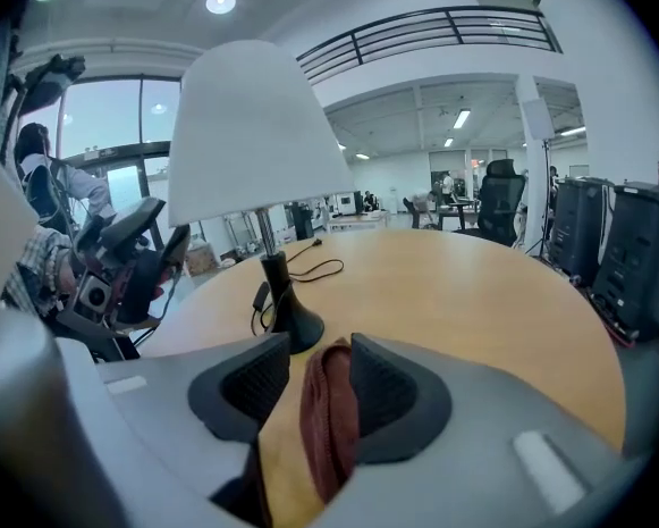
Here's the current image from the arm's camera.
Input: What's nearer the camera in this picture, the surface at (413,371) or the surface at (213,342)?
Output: the surface at (413,371)
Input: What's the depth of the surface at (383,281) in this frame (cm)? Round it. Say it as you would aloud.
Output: thirty-seven centimetres
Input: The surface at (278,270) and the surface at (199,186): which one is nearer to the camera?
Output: the surface at (199,186)
